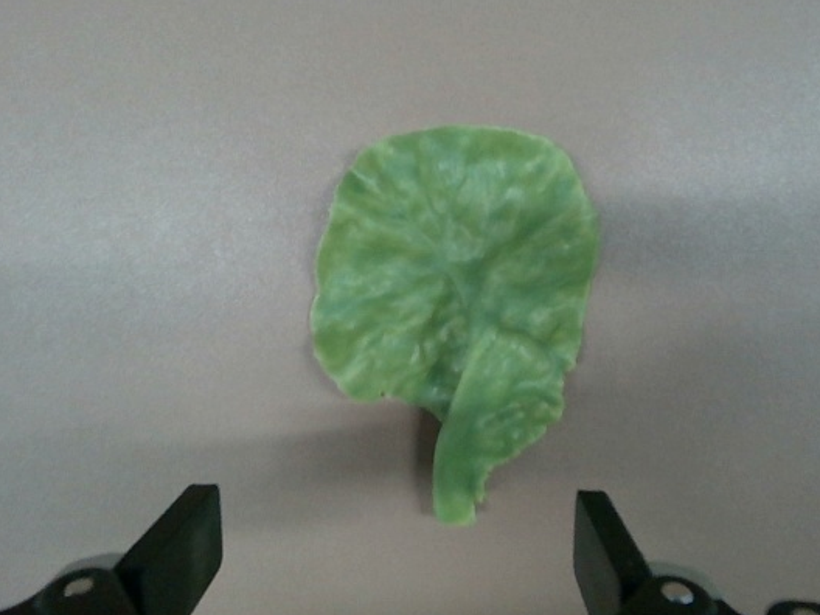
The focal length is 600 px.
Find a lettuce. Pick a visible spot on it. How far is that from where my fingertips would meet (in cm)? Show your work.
Where the fingertips would meet: pixel (398, 518), depth ≈ 16.4 cm
Lettuce: pixel (454, 284), depth ≈ 22.7 cm
Forward = object depth - fingertip depth = 22.7 - 16.4 = 6.3 cm
Right of the fingertips ≈ 1.7 cm
Down from the fingertips ≈ -6.4 cm
Distance = √(forward² + right² + down²) = √(6.3² + 1.7² + (-6.4)²) = 9.1 cm
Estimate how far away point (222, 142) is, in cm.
22.5
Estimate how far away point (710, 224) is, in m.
0.23
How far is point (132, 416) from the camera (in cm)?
23.2
